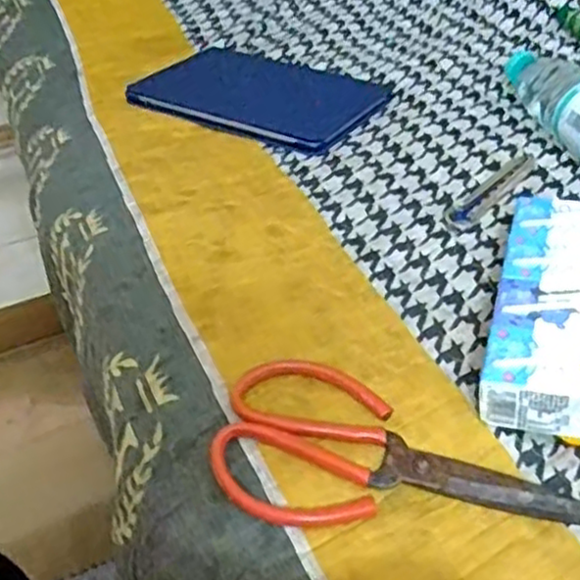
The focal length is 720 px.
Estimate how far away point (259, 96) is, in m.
0.775
